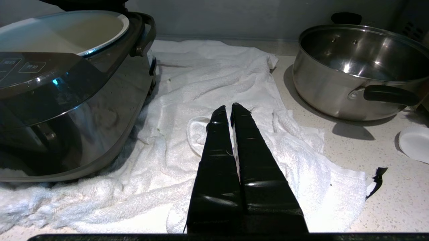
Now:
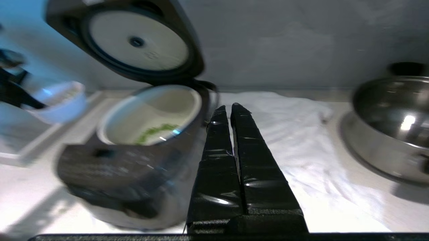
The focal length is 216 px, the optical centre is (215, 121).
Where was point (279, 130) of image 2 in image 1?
[225, 76]
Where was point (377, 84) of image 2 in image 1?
[322, 29]
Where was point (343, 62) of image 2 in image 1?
[290, 14]
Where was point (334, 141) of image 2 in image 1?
[281, 87]
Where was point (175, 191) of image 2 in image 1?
[88, 121]
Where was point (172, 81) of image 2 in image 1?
[94, 7]
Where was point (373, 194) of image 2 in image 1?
[316, 133]
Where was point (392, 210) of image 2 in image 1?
[333, 146]
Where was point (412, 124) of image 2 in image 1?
[349, 71]
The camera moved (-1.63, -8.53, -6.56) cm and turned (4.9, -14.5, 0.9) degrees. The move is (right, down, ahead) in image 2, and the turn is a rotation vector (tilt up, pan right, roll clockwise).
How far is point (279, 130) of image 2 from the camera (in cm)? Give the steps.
Same point in image 1: (225, 76)
Lens distortion: small
With the camera's turn undone = (225, 76) rotated by (-4.9, 14.5, -0.9) degrees = (281, 93)
Parallax in y = 93 - 130 = -37 px
Pixels from centre = 93 - 121 = -28 px
Depth = (focal length * move down - pixels from centre * move ahead) / parallax = (216 * (-8.53) - (-28) * (-6.56)) / (-37) = (-1842.48 - 183.68) / (-37) = -2026.16 / (-37) = 54.8 cm
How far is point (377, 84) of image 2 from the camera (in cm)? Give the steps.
Same point in image 1: (322, 29)
Lens distortion: small
With the camera's turn undone = (322, 29) rotated by (-4.9, 14.5, -0.9) degrees = (394, 34)
Parallax in y = 34 - 84 = -50 px
Pixels from centre = 34 - 121 = -87 px
Depth = (focal length * move down - pixels from centre * move ahead) / parallax = (216 * (-8.53) - (-87) * (-6.56)) / (-50) = (-1842.48 - 570.72) / (-50) = -2413.2 / (-50) = 48.3 cm
